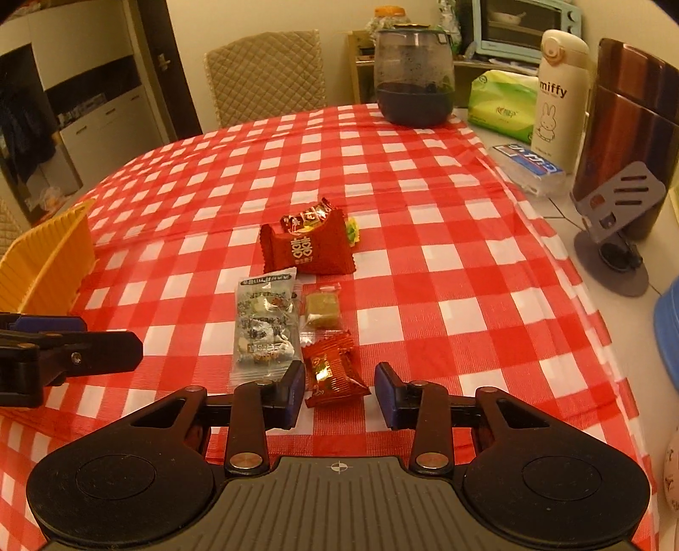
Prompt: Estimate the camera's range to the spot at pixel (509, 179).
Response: 29.2 cm.

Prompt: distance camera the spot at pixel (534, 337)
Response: 17.8 cm.

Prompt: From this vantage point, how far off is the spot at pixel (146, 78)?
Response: 212.5 cm.

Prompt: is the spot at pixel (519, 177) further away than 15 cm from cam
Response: Yes.

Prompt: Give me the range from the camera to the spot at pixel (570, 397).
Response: 14.5 cm.

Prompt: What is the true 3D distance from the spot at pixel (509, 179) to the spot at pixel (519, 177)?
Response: 1.1 cm.

